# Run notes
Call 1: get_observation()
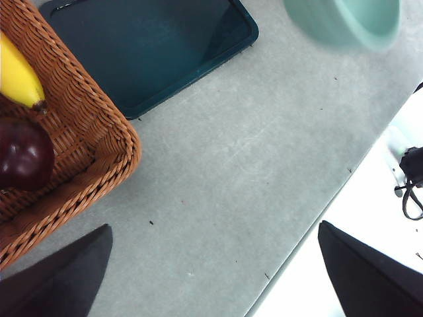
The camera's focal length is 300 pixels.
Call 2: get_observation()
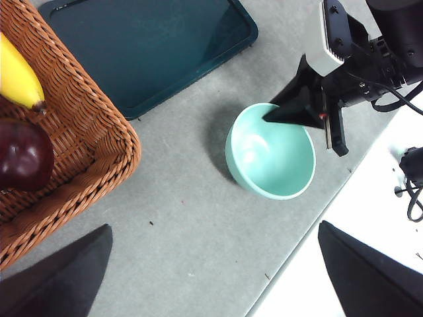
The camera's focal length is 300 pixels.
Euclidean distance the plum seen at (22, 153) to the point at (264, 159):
28.3 centimeters
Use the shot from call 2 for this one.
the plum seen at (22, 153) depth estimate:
24.3 centimeters
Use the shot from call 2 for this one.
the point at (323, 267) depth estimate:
41.1 centimeters
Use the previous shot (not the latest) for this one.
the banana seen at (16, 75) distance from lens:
27.3 centimeters
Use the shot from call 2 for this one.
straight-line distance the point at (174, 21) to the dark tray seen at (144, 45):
6.2 centimeters
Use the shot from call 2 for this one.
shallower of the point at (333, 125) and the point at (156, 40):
the point at (333, 125)
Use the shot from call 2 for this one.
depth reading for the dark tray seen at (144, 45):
38.4 centimeters
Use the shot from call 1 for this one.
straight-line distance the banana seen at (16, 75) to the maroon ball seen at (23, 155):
8.3 centimeters
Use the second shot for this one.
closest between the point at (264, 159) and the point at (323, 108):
the point at (323, 108)
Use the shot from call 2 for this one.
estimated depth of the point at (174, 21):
41.2 centimeters
